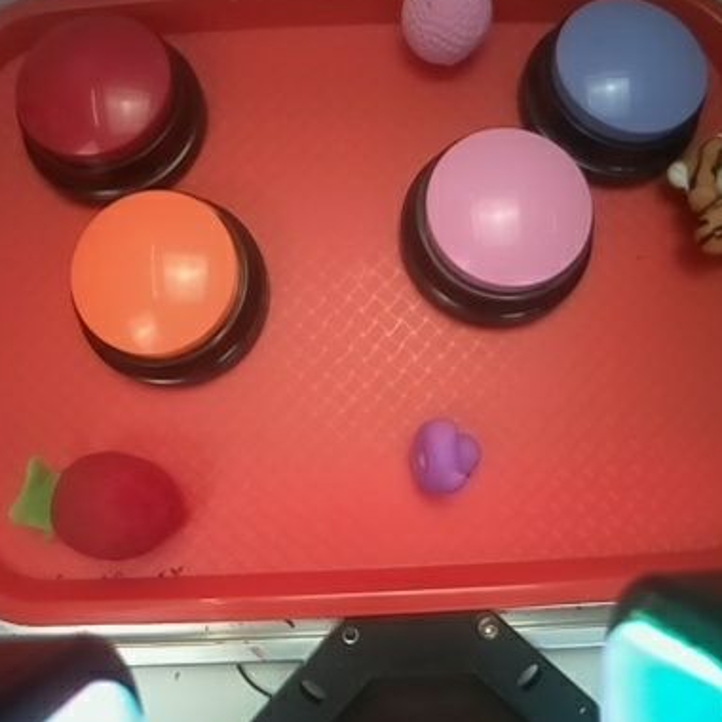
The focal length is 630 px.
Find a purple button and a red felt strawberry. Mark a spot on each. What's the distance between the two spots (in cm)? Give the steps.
Purple button: at (627, 73), depth: about 25.6 cm
Red felt strawberry: at (116, 506), depth: about 24.4 cm
Gap in the image plane: about 27.7 cm
Depth gap = 25.6 - 24.4 = 1.2 cm
Distance = sqrt(gap in the image plane^2 + depth gap^2) = sqrt(27.7^2 + 1.2^2) = 27.7 cm
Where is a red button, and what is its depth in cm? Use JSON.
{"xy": [97, 92], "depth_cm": 25.8}
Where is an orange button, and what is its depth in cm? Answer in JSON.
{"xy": [156, 272], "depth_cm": 25.0}
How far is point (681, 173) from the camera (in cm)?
27.4
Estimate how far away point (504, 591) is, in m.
0.268
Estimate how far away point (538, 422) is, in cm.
28.4
